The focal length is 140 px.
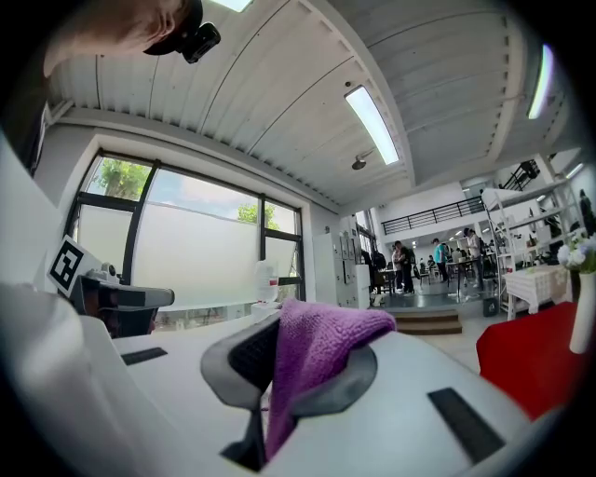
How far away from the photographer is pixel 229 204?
1.990 m

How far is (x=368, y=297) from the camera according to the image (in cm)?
281.7

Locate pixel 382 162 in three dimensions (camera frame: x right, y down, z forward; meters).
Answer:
(1.470, -1.350, 1.985)

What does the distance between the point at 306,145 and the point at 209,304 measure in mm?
2482

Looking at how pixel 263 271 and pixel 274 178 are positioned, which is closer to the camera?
pixel 263 271

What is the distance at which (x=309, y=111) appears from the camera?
1238mm

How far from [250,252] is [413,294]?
3887 mm

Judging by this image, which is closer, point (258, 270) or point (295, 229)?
point (258, 270)

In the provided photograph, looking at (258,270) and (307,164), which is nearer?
(258,270)

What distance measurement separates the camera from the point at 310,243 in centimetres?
262.7

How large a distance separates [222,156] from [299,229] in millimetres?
1878

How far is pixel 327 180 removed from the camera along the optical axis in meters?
2.540

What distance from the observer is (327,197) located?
314.2 centimetres

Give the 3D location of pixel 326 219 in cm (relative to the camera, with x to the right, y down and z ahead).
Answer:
(70.3, -51.8, 314.6)

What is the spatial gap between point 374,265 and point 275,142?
335.2 centimetres

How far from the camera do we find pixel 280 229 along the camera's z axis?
2.612m

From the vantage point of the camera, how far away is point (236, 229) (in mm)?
2002

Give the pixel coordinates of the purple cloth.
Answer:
[315, 342]
